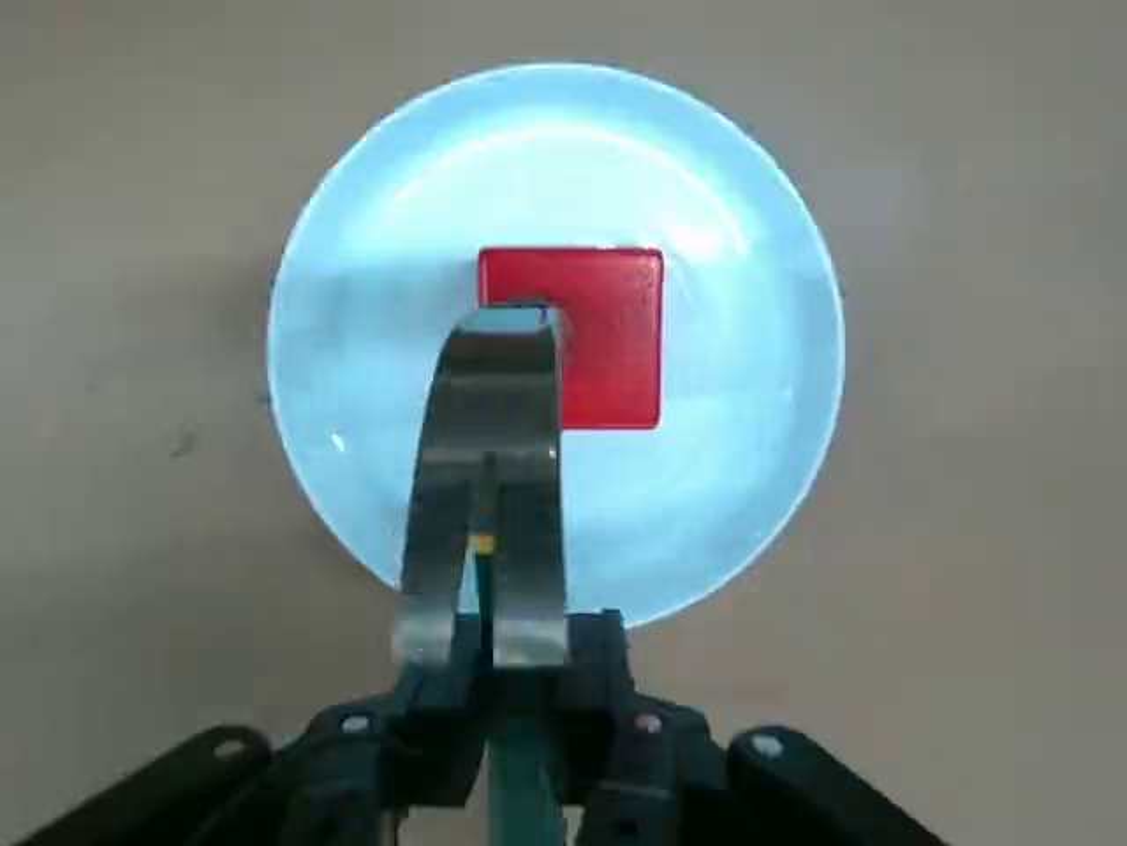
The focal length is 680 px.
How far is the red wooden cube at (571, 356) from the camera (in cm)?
18.3
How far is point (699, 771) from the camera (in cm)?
9.8
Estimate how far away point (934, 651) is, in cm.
26.6
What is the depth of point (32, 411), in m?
0.238
